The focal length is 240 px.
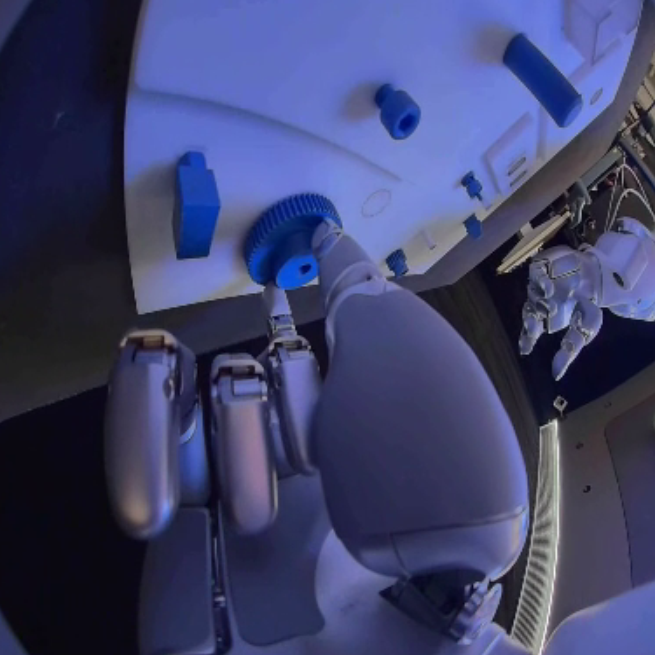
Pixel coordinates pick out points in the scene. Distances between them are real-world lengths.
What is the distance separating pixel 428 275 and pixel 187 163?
44.7cm

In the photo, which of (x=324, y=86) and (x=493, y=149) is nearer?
(x=324, y=86)

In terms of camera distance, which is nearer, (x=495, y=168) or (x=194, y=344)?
(x=495, y=168)

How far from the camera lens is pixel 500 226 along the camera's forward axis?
390 mm

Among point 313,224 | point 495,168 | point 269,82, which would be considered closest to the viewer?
point 269,82

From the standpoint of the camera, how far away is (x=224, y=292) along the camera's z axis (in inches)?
6.12

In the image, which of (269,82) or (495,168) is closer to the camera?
(269,82)

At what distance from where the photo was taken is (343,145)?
9.9cm

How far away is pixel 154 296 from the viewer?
0.390 ft

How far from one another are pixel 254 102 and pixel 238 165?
0.080ft

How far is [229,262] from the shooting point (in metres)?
0.135

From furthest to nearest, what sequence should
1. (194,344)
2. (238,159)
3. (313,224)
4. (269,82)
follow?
(194,344), (313,224), (238,159), (269,82)

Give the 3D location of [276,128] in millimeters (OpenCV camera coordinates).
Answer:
(-21, -63, 80)

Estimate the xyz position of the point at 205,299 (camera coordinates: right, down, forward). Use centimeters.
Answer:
(-8.5, -1.6, 15.0)

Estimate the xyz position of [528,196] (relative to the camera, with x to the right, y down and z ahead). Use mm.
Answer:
(363, -194, 307)

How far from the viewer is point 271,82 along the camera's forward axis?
6.3cm

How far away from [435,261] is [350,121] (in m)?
0.322

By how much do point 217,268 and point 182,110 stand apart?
8.3 centimetres

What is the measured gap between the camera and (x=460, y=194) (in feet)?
0.648

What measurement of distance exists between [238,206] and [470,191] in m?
0.190

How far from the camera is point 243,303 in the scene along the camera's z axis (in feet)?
0.660

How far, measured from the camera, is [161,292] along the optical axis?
120 millimetres

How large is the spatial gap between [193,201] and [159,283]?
0.245 ft
